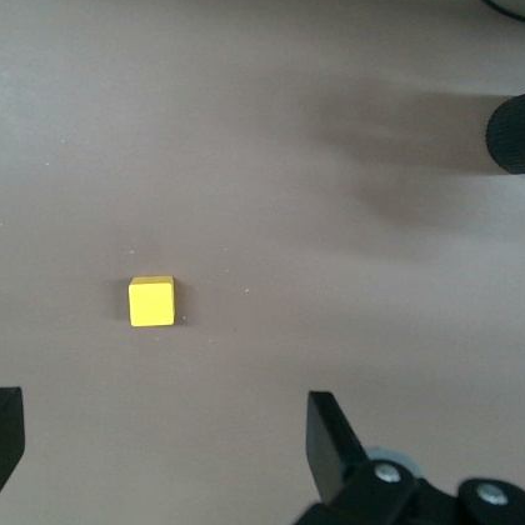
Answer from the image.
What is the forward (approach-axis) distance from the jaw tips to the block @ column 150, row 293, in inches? 15.3
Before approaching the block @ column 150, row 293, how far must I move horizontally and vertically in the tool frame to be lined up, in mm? left by 44, down by 61
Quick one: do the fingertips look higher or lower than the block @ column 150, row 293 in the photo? lower
